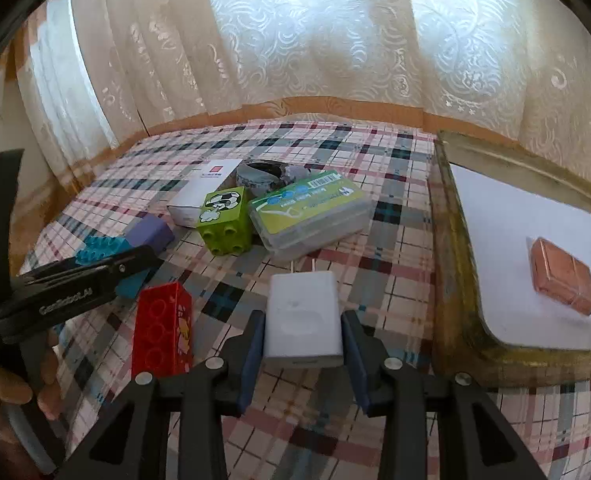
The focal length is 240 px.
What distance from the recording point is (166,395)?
59 millimetres

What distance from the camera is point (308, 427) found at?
0.088m

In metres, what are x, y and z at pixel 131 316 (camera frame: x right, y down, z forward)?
(-0.124, 0.055, 0.145)

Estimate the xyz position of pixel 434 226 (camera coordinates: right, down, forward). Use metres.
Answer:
(0.102, -0.012, 0.159)

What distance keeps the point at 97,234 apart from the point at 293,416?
304 millimetres

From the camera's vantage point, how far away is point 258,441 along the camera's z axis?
0.277 ft

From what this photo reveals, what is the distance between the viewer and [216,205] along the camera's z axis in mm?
165

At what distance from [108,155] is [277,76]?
608 mm

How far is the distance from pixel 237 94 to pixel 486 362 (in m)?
0.430

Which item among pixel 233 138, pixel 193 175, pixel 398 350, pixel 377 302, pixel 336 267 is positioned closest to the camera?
pixel 398 350

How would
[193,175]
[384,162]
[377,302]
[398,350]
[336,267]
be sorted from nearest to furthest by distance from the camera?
[398,350]
[377,302]
[336,267]
[384,162]
[193,175]

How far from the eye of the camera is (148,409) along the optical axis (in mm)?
48

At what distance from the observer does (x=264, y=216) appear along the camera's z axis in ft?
0.515

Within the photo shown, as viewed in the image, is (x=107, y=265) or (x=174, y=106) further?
(x=174, y=106)

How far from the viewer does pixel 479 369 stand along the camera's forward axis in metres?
0.067

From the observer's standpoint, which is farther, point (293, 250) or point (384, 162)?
point (384, 162)

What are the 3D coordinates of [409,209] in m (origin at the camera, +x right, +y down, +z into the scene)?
(0.092, -0.026, 0.181)

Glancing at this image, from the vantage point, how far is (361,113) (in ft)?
0.990

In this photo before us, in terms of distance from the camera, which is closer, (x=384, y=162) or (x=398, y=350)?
(x=398, y=350)

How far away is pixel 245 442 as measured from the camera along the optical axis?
0.277ft

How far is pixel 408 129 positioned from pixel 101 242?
1.200 feet

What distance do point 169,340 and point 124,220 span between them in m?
0.205

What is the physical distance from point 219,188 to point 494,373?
0.722 feet
